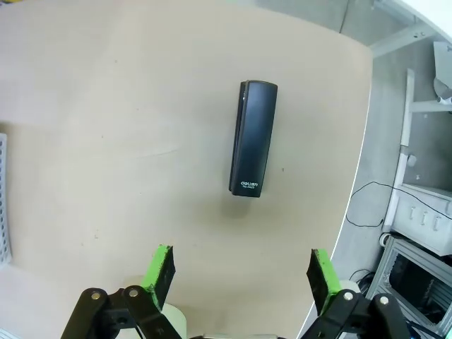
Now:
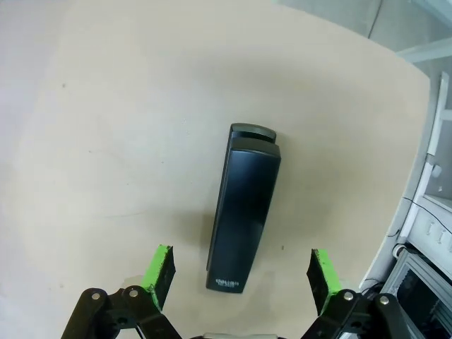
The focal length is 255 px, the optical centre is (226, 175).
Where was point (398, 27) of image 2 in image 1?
[363, 32]
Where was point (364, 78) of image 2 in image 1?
[325, 52]
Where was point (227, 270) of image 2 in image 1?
[251, 172]
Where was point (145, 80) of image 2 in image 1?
[183, 56]
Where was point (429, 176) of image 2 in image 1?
[405, 166]
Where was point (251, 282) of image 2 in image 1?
[264, 202]
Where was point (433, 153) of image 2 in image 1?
[407, 144]
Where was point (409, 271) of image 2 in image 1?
[398, 256]
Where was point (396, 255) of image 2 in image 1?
[383, 243]
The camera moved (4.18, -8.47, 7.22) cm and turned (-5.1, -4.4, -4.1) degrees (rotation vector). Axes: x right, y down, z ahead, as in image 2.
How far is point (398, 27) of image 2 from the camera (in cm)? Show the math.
In image 1: (363, 32)
Lens distortion: too large to triangulate
Estimated depth ≈ 89.1 cm
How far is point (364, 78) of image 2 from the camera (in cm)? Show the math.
In image 1: (325, 52)
Lens distortion: too large to triangulate
Estimated depth ≈ 16.8 cm
